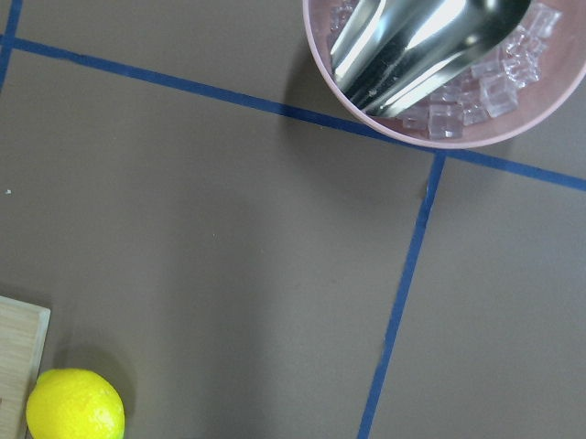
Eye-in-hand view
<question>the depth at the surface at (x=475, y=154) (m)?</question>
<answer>approximately 0.378 meters</answer>
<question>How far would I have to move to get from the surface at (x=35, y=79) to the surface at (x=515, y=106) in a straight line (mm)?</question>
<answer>approximately 409 millimeters</answer>
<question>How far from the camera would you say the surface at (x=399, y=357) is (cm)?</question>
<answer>approximately 38.9 centimeters</answer>
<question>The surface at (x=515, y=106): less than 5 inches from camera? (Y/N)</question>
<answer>N</answer>
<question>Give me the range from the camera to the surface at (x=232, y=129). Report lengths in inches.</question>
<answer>approximately 15.0 inches</answer>
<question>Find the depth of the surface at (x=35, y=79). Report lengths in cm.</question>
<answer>approximately 38.3 centimeters</answer>
